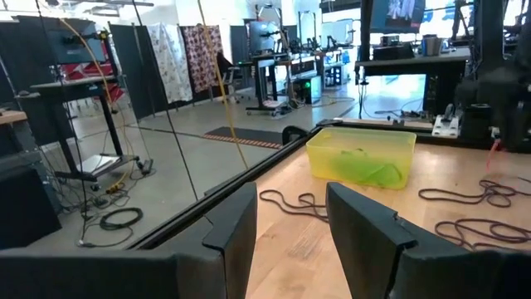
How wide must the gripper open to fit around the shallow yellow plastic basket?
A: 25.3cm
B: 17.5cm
B
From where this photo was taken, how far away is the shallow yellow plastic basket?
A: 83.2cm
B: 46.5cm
B
